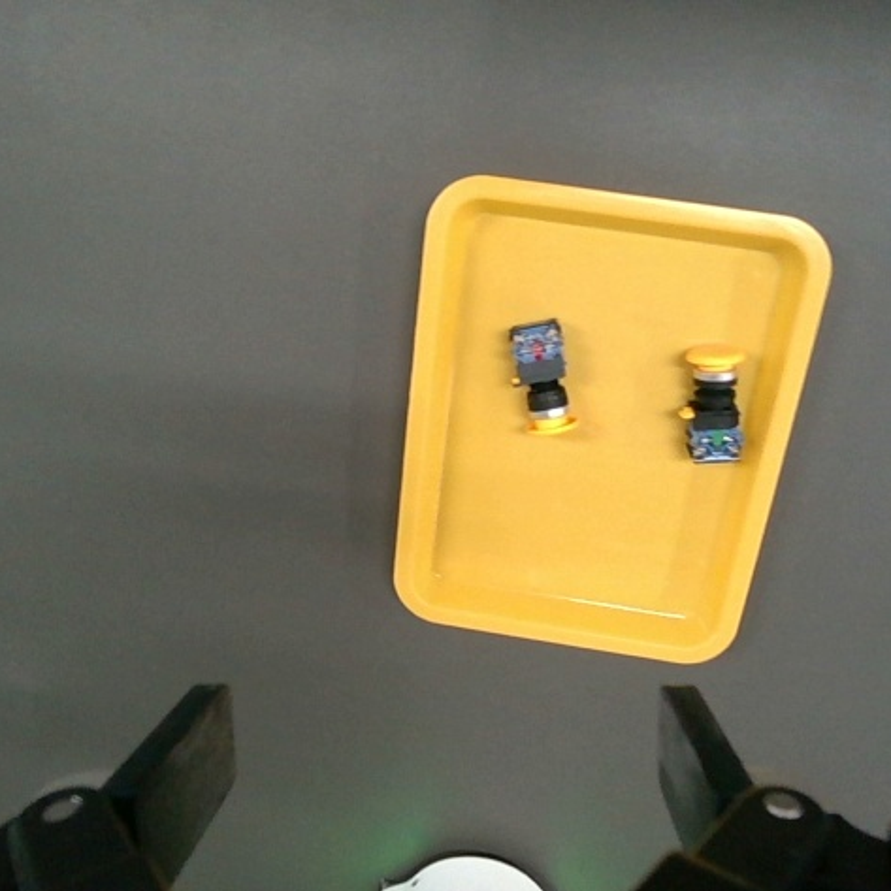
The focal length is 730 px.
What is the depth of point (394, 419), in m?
0.562
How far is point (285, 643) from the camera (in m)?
0.636
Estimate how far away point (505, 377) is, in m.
0.540
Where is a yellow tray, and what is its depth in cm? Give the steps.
Location: (584, 537)
Endpoints: (573, 645), (635, 196)
Size in pixels = √((635 - 573)² + (645 - 196)²) = 453 px
Real size ≈ 33.5 cm
Distance = focal length · real size / size in pixels = 730 · 33.5 / 453 = 54.0 cm
